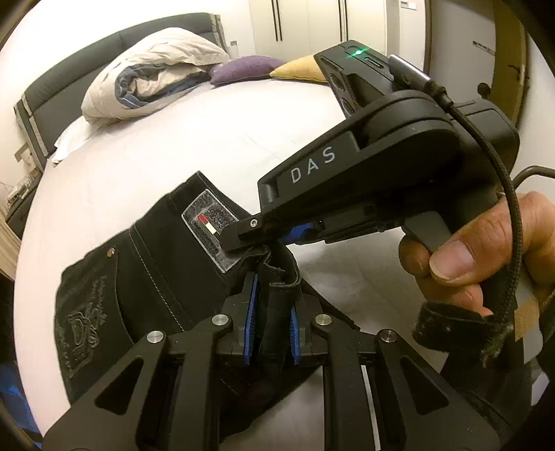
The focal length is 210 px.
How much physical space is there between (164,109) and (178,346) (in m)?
0.97

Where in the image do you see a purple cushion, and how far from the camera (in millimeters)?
(242, 69), 817 millimeters

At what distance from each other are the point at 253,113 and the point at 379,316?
580 millimetres

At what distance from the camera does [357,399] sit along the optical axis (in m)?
0.04

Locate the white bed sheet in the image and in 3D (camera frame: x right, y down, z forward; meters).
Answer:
(207,138), at (-0.165, -0.216, 0.491)

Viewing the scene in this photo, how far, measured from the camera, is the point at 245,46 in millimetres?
1791

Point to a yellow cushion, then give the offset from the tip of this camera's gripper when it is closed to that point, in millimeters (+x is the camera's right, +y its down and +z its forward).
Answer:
(298, 69), offset (103, -686, 598)

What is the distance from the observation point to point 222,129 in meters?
0.51

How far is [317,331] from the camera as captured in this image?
73 millimetres

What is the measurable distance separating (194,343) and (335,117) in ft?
1.92

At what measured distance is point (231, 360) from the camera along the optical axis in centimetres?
6.3

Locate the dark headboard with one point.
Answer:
(69, 97)

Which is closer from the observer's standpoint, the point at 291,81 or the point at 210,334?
the point at 210,334

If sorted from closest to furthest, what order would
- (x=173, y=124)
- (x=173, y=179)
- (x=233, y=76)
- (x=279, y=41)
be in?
(x=173, y=179) → (x=173, y=124) → (x=233, y=76) → (x=279, y=41)

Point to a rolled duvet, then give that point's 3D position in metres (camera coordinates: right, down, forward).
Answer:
(149, 86), at (-0.556, -0.618, 0.693)

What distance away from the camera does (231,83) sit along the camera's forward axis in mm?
848

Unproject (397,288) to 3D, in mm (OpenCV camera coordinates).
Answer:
(144, 75, 212)

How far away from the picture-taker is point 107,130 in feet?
2.54

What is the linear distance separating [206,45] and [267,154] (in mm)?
1104

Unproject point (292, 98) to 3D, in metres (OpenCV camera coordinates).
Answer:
(0.063, -0.420, 0.622)

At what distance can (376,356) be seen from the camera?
6.0cm

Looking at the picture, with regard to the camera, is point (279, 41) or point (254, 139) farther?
point (279, 41)
